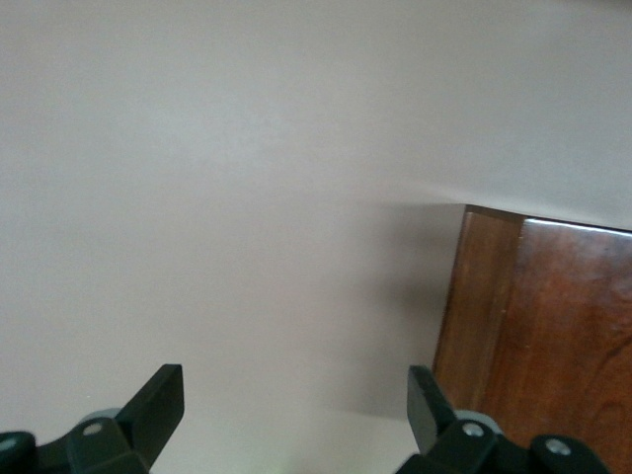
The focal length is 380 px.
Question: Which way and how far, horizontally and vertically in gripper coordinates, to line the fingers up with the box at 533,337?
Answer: Right: 263 mm; down: 76 mm

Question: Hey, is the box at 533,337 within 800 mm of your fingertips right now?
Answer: Yes

